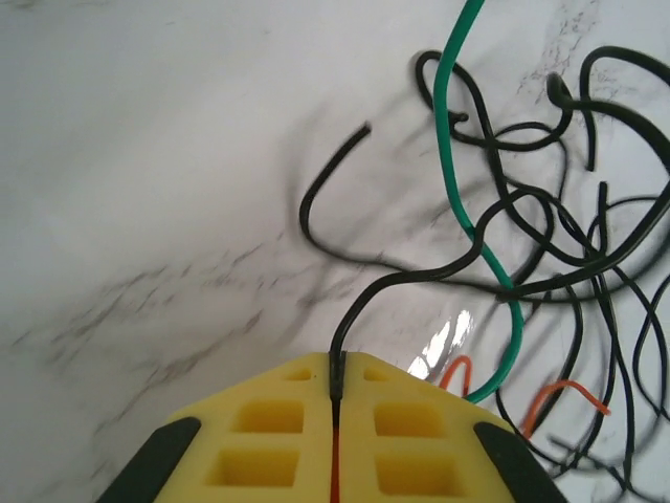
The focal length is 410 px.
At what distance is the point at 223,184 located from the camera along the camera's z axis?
10.9 cm

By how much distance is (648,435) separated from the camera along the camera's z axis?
0.144 metres

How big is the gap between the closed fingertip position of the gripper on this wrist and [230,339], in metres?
0.031

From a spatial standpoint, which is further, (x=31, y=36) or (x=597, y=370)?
(x=597, y=370)

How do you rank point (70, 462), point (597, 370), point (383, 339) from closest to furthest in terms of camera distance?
point (70, 462) → point (383, 339) → point (597, 370)

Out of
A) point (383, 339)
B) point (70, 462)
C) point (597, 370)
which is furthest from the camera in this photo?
point (597, 370)

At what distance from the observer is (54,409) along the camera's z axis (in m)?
0.094

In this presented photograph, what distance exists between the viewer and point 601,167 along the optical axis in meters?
0.150

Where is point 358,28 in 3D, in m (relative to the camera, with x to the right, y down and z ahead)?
(0.008, -0.068, 0.125)

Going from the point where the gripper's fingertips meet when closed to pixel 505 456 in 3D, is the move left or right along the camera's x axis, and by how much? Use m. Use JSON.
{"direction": "right", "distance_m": 0.023}

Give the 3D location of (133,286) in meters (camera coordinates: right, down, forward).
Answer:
(-0.050, 0.009, 0.101)

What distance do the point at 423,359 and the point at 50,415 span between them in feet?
0.318

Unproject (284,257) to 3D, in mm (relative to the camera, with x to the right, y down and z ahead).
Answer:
(-13, 2, 112)

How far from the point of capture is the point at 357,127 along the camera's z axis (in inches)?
4.81

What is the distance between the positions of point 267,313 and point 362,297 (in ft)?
0.089

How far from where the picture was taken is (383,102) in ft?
0.412

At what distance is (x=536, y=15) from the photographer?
14.7cm

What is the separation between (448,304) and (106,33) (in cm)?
12.1

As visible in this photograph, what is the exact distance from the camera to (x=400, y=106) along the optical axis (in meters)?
0.127

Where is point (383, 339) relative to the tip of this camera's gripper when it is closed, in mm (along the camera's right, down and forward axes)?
(14, -4, 24)

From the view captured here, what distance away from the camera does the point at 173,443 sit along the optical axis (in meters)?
0.059

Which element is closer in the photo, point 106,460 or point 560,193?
point 106,460

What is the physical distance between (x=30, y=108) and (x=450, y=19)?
0.414 ft

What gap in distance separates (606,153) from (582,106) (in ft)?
0.069

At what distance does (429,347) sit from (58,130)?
11.5 centimetres

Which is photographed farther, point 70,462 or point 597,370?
point 597,370

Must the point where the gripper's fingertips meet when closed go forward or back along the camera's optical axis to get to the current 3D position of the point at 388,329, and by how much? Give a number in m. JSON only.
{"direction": "forward", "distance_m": 0.024}
